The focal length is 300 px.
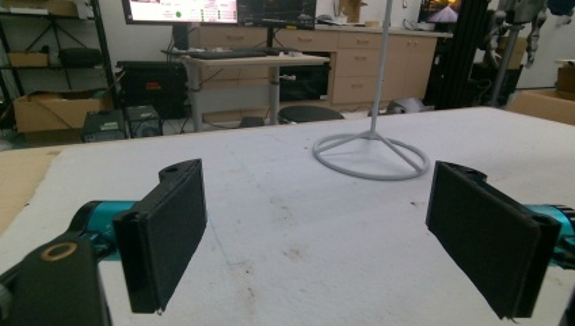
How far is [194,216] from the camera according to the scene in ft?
0.278

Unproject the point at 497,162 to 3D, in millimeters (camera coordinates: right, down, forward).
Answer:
(264, -1, 368)

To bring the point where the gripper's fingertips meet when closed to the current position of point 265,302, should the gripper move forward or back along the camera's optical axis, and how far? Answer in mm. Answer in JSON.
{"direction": "forward", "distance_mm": 51}

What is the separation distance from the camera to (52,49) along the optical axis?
8.343 ft

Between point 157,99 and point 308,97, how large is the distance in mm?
1335

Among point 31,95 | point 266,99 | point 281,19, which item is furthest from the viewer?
point 31,95

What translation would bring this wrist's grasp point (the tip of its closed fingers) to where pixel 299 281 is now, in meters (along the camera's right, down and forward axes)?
(-0.003, 0.064, 0.065)

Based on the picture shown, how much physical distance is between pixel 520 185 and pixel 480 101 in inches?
114.32

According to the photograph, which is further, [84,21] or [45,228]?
[84,21]

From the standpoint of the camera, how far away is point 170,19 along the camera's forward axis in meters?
1.469

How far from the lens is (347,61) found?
9.102 feet

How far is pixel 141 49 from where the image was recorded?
2736 millimetres

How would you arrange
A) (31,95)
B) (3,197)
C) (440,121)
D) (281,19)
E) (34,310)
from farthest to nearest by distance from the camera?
(31,95) → (281,19) → (440,121) → (3,197) → (34,310)

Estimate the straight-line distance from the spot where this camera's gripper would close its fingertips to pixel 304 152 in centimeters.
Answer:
26.0

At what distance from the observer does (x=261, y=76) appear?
2535mm

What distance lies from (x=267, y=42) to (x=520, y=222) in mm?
2201

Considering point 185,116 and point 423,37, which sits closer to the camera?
point 185,116

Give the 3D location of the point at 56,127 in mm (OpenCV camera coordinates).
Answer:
(-1648, -258, 2078)

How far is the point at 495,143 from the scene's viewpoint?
17.33 inches

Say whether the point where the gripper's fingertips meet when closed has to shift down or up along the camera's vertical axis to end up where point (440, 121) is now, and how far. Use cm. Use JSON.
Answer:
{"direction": "up", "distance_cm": 8.5}

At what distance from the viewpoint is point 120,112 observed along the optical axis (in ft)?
5.169

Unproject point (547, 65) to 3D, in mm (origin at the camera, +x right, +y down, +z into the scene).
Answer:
(2998, -1123, 3378)

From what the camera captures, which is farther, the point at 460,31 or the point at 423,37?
the point at 423,37

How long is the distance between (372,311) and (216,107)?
1.825m

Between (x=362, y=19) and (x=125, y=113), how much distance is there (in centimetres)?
240.2

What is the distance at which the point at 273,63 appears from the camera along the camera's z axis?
148.6 centimetres

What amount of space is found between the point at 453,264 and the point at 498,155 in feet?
0.887
